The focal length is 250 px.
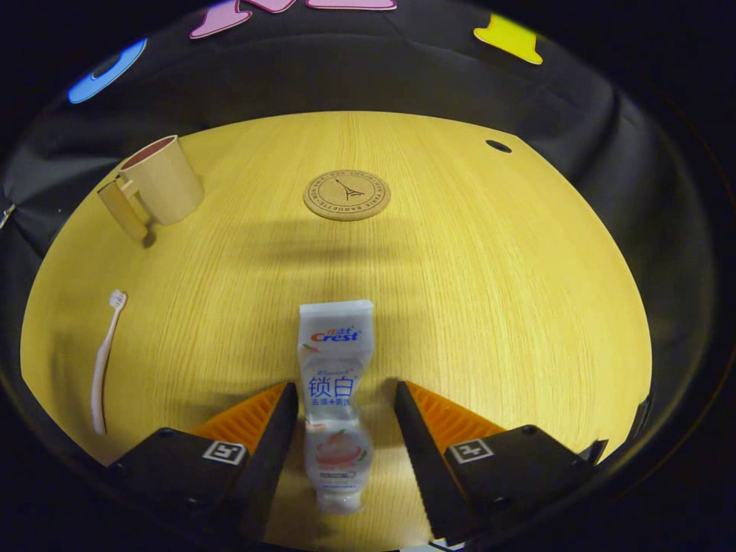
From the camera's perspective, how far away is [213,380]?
0.14 m

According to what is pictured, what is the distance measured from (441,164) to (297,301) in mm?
287

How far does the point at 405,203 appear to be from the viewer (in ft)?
0.81

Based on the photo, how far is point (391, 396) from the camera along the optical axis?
144 mm

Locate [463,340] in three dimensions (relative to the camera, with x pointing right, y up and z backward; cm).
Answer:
(7.2, -5.4, -16.9)

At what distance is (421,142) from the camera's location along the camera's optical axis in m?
0.35

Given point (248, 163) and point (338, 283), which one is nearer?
point (338, 283)

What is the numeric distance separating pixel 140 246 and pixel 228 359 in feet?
0.69

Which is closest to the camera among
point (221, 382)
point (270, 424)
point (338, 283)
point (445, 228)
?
point (270, 424)

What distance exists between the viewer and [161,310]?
160 millimetres

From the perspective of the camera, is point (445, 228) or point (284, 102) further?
point (284, 102)

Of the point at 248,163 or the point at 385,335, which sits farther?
the point at 248,163

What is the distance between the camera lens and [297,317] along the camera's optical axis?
0.17 meters

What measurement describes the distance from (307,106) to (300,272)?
1.565ft

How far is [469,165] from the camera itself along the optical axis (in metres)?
0.31

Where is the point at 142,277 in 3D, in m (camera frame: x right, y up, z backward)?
(-0.235, 0.001, -0.176)

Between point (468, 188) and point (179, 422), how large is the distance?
0.40m

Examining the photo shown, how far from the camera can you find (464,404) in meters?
0.14

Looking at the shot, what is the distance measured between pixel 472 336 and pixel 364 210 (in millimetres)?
163

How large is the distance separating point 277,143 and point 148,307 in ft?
1.09

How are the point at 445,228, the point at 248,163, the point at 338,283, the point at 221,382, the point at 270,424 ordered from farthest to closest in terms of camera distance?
the point at 248,163 → the point at 445,228 → the point at 338,283 → the point at 221,382 → the point at 270,424

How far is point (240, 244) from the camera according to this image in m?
0.21

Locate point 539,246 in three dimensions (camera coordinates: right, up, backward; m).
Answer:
(0.199, 0.040, -0.231)
